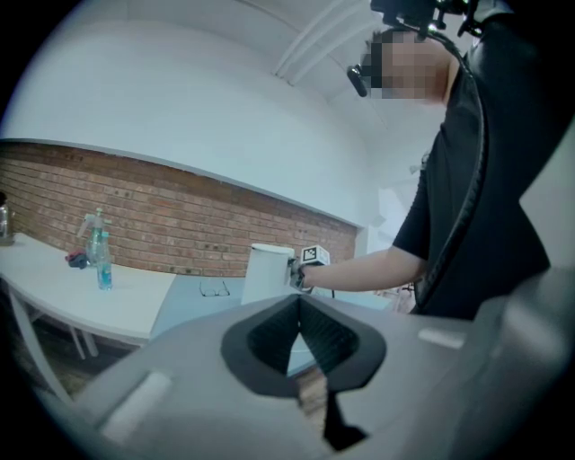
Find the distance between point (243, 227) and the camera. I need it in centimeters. 99.6
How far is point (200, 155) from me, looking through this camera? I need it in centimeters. 68.9
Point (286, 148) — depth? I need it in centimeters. 106.4
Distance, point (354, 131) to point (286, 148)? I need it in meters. 1.660
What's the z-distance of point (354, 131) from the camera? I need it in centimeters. 186.0
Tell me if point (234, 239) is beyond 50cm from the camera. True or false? True.
